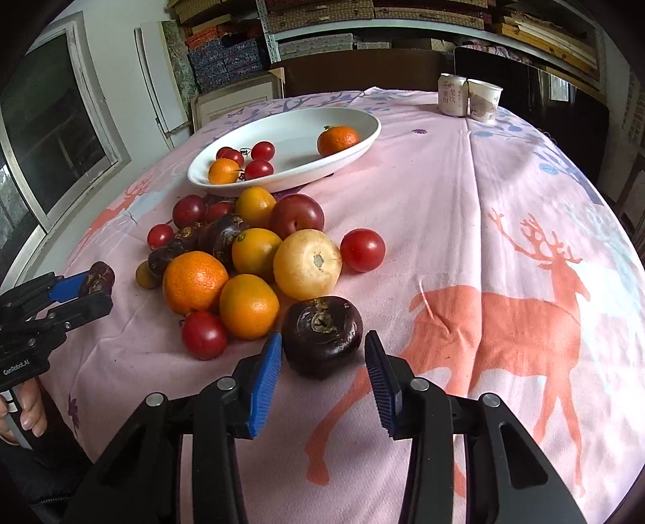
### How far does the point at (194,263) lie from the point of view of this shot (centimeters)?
13.8 cm

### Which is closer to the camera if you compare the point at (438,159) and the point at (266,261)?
the point at (266,261)

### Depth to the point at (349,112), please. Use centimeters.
31.9 cm

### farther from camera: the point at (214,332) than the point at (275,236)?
no

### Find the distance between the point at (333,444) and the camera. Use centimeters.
9.6 cm

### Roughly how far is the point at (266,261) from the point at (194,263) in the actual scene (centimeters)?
4.6 cm

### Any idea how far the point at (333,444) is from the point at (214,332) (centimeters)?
8.8 cm

